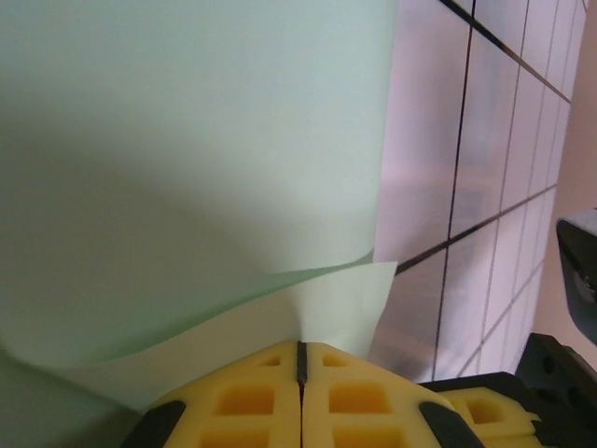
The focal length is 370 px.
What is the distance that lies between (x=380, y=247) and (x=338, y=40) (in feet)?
0.220

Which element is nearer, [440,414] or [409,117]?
[440,414]

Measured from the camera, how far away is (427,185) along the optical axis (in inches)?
5.96

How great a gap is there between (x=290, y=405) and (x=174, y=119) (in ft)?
0.174

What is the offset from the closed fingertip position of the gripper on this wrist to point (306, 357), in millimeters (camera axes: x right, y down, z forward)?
(1, -5, -13)

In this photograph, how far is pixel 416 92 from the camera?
5.14 inches

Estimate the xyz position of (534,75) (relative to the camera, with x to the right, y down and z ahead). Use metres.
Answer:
(0.176, -0.112, 0.271)

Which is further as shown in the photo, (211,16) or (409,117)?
(409,117)

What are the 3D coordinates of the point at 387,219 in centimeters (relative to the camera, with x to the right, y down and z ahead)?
(3.2, -0.2, 12.9)

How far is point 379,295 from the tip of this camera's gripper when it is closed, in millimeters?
47

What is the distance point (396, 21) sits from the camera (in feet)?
0.370

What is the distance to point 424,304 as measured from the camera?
0.171 m

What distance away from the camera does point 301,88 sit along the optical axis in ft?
0.281

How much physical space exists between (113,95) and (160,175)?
14 mm

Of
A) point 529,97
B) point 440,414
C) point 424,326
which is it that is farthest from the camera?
point 529,97

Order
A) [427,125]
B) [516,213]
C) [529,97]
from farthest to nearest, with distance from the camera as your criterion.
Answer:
[516,213] > [529,97] > [427,125]

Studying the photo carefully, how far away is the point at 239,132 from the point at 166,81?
0.017m

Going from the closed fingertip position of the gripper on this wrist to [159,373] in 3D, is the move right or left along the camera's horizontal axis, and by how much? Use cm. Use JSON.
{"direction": "left", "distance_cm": 2.6}

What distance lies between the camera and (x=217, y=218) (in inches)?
2.88

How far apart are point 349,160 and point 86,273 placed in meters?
0.073

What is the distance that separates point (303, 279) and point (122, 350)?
4.7 centimetres

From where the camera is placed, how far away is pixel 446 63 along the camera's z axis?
0.480 ft

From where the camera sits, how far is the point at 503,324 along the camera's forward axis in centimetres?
33.7

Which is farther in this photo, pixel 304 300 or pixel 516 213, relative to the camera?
pixel 516 213

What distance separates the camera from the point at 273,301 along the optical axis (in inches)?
3.43

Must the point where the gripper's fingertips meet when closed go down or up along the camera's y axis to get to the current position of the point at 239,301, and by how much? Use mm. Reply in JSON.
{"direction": "up", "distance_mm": 18}

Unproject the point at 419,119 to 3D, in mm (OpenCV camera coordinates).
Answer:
(45, -39, 135)
